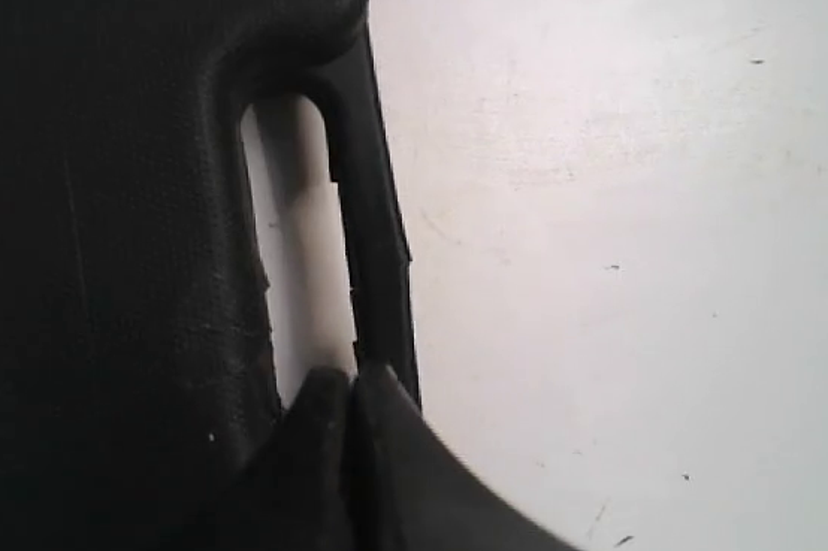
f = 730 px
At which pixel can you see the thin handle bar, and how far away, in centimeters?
(372, 212), 17.5 cm
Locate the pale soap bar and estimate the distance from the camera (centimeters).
pale soap bar not found
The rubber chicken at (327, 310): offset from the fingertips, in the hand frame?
rubber chicken not found
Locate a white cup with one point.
white cup not visible
